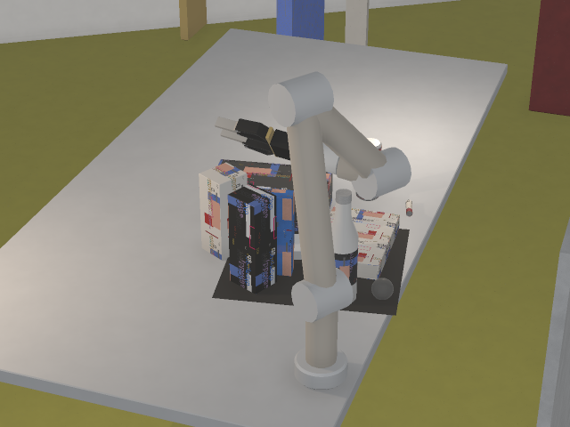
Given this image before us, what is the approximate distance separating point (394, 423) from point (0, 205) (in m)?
1.75

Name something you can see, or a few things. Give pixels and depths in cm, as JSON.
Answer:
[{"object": "box", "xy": [285, 231], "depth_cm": 236.8}]

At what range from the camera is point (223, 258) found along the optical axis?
2471 mm

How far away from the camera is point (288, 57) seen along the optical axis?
3391 millimetres

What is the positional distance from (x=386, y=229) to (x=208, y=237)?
369 mm

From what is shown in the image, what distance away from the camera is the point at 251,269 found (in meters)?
2.34

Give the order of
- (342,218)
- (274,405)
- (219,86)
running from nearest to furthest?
(274,405)
(342,218)
(219,86)

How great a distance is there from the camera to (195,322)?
2.28 meters

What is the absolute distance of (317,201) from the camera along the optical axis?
1.97 metres

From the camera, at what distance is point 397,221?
2545mm

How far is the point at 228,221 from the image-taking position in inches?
91.97

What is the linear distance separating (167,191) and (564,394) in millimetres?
1044

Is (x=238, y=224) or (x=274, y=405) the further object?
(x=238, y=224)

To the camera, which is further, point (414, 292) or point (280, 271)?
point (414, 292)

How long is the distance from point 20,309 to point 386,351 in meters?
1.45

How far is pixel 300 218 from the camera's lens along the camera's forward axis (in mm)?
1988

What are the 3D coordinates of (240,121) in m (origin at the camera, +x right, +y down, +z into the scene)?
(-0.078, -0.160, 2.105)

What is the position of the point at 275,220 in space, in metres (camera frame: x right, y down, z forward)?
(-0.018, 0.013, 2.326)
